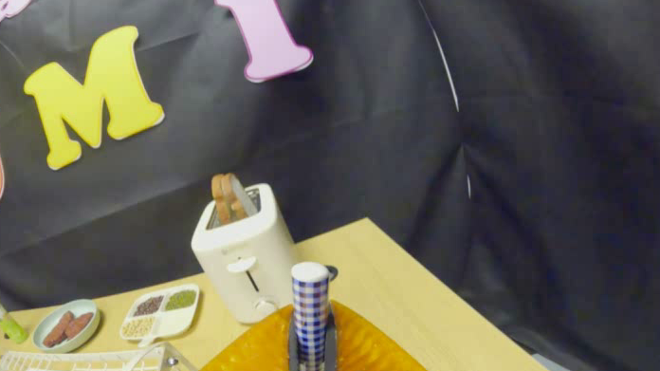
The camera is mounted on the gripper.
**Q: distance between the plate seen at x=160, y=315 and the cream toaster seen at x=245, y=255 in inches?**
10.5 in or so.

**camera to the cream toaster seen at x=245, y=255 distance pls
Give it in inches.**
14.3 in from the camera.

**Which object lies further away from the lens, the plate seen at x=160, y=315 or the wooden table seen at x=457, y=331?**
The plate is deeper.

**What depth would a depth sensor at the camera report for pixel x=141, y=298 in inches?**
The camera is 20.1 in from pixel x=141, y=298.

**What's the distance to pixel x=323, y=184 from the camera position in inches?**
It's about 30.0 in away.

